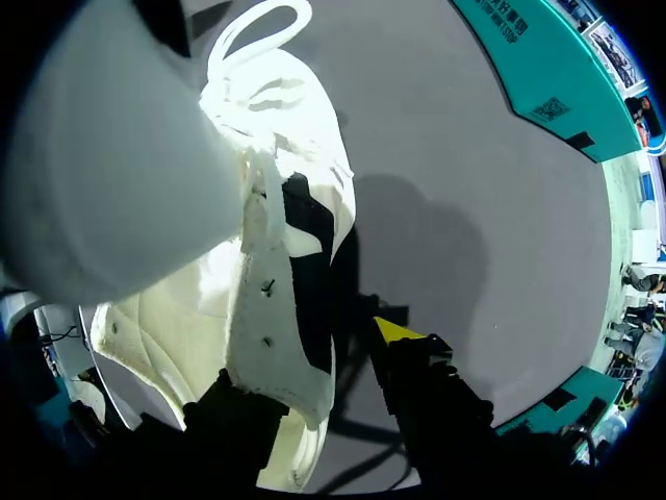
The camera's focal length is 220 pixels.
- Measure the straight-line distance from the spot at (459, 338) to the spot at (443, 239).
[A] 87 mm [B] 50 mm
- [A]
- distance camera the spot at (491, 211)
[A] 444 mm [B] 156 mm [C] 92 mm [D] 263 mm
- [B]
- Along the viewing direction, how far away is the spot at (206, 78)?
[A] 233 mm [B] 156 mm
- [B]
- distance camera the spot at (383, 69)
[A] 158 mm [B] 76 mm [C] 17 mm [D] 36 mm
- [A]
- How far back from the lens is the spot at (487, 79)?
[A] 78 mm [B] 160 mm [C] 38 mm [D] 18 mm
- [B]
